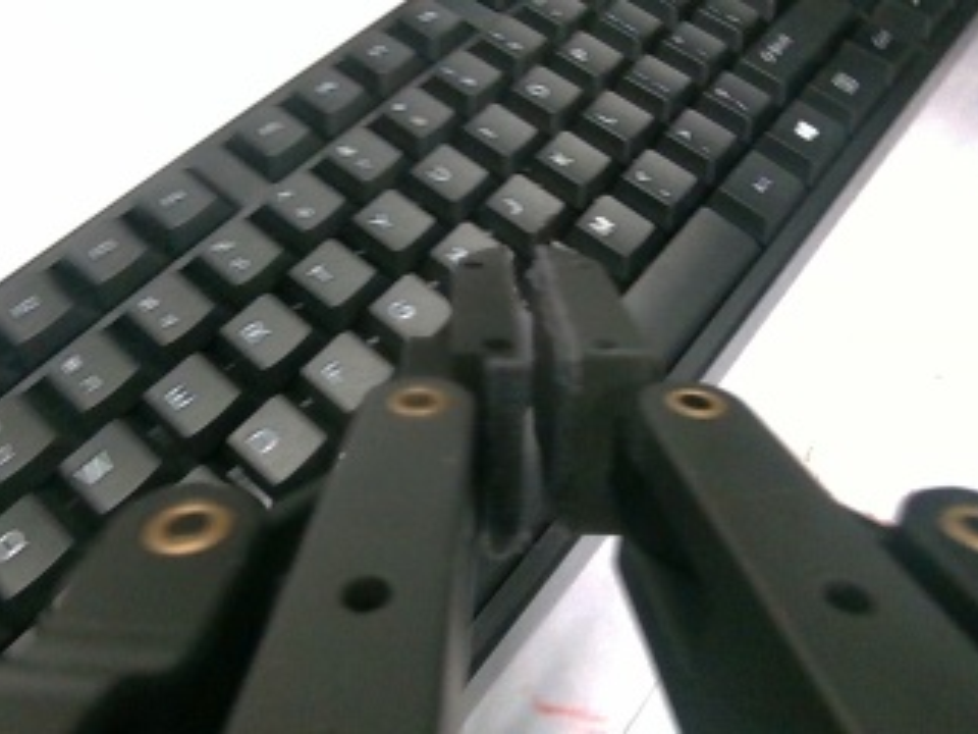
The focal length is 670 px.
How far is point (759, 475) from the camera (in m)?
0.065
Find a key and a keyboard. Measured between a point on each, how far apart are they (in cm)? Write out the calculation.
Key: pixel (276, 441), depth: about 12.4 cm
Keyboard: pixel (652, 133), depth: about 16.7 cm
Difference in the image plane: about 11.0 cm
Depth difference = 16.7 - 12.4 = 4.3 cm
Total distance = sqrt(difference in the image plane^2 + depth difference^2) = sqrt(11.0^2 + 4.3^2) = 11.8 cm
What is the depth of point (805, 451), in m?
0.148
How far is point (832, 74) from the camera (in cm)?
17.7
